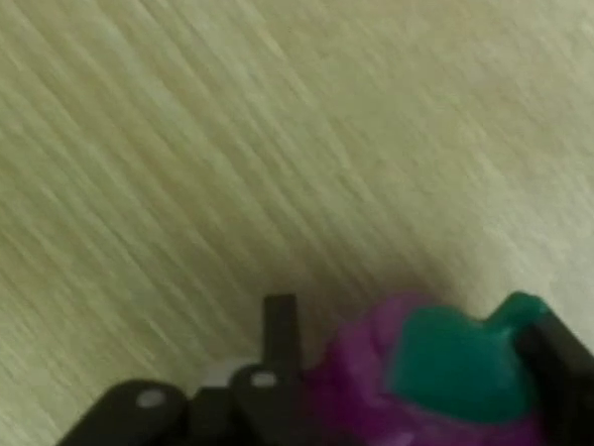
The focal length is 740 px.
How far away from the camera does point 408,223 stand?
17.6cm

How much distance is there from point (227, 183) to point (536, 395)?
80 millimetres

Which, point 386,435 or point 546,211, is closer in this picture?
point 386,435

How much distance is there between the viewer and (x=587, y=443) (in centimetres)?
13.2

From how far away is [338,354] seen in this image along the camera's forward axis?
146 millimetres

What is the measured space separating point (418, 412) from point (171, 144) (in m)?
0.080

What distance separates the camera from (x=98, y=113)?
0.166 m

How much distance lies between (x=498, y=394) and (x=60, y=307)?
99mm

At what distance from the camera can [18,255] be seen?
16.8 cm

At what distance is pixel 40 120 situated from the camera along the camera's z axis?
0.165m

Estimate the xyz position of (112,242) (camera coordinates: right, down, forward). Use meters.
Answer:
(-0.043, 0.005, 0.170)

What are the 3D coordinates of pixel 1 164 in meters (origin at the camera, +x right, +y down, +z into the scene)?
(-0.067, -0.013, 0.166)

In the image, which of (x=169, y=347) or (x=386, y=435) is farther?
(x=169, y=347)

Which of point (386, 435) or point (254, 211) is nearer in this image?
point (386, 435)

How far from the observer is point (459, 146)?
0.571ft

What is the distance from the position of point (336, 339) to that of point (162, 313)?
0.046m

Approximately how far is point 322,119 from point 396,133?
0.058 ft

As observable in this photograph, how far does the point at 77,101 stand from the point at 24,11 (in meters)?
0.022

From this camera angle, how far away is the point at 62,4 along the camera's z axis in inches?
6.39

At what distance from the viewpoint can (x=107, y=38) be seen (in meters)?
0.164

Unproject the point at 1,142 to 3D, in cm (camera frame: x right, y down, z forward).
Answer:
(-6.6, -1.8, 16.5)
